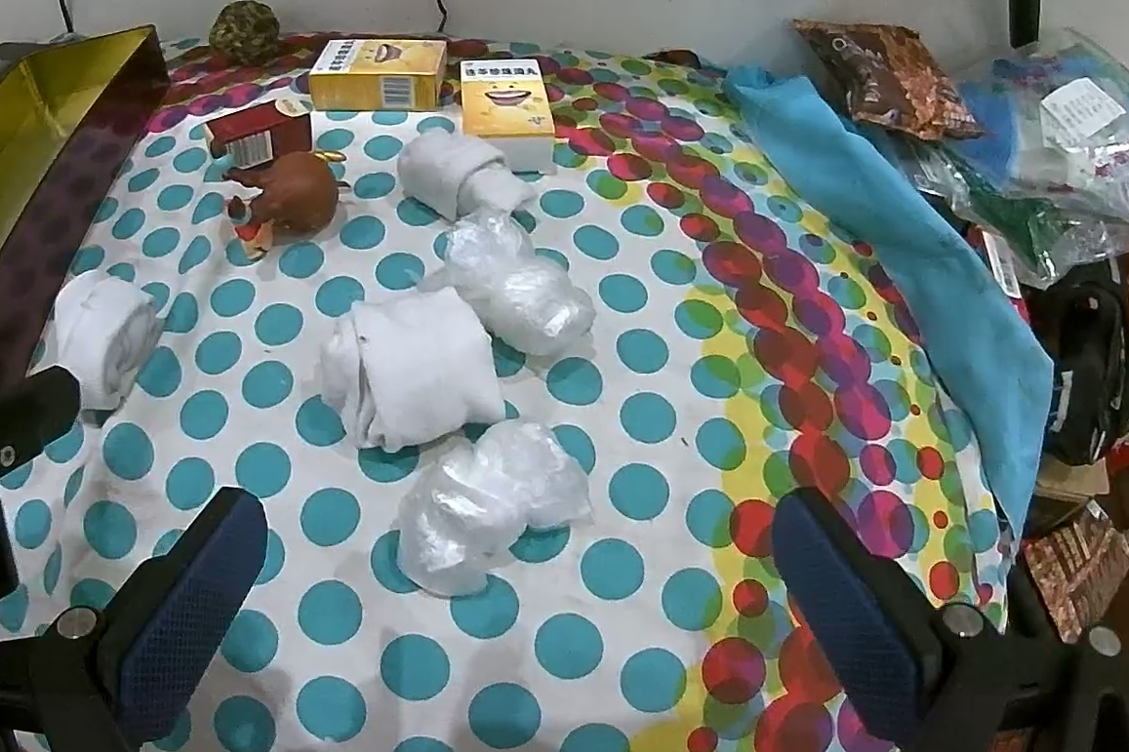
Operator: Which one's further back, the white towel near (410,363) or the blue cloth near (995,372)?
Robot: The blue cloth.
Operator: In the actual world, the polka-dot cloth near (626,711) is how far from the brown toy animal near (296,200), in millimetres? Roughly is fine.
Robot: 265 mm.
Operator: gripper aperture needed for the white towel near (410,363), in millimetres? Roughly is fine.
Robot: 64 mm.
